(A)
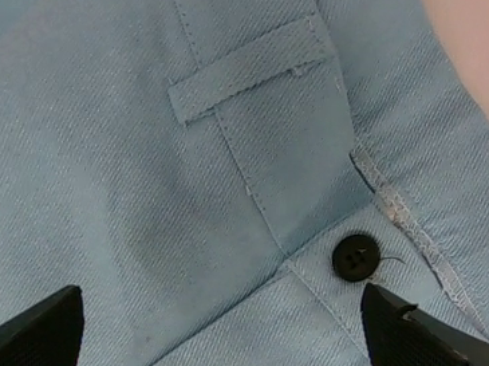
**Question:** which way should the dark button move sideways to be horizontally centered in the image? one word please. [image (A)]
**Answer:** Left

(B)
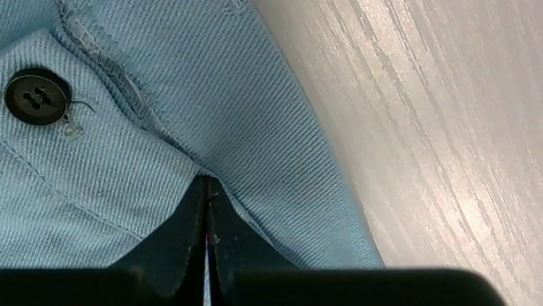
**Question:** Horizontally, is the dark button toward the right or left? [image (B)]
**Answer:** Left

